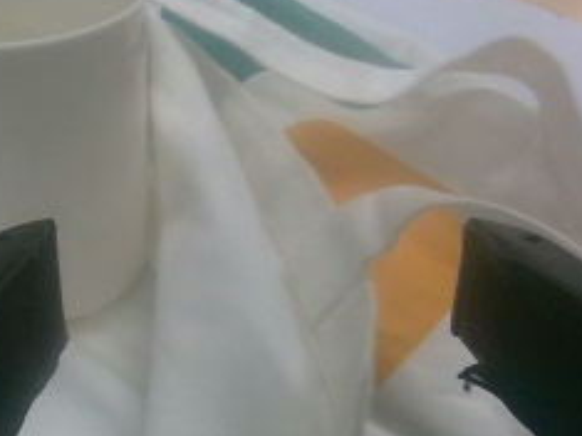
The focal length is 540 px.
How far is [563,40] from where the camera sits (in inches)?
13.76

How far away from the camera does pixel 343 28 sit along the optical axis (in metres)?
0.25

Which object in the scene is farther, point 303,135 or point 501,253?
point 303,135

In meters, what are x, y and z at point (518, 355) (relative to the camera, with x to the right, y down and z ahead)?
(0.033, 0.020, 0.085)

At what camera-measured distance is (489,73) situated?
205 mm

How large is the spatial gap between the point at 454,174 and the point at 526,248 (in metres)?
0.14

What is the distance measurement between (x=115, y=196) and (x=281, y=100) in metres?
0.12

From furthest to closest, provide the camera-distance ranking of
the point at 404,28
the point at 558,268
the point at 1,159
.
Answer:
the point at 404,28 > the point at 1,159 > the point at 558,268

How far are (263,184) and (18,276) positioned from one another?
118 millimetres

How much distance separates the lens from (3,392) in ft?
0.22

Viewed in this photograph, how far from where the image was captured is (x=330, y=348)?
6.23 inches

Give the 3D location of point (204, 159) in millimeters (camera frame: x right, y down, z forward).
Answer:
(-27, -18, 161)

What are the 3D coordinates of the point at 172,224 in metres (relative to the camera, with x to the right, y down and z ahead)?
(-0.034, 0.002, 0.152)

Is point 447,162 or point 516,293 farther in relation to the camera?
point 447,162

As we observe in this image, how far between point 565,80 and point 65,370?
0.18m

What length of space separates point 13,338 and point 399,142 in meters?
0.20

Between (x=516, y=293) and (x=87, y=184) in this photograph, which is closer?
(x=516, y=293)

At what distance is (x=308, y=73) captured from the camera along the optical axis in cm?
20.9

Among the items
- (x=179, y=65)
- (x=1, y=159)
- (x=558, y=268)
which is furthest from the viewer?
(x=179, y=65)

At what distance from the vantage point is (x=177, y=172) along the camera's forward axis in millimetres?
158

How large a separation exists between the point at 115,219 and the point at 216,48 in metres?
0.08

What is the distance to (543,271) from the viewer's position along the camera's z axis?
0.08 meters

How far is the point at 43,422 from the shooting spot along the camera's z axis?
157mm
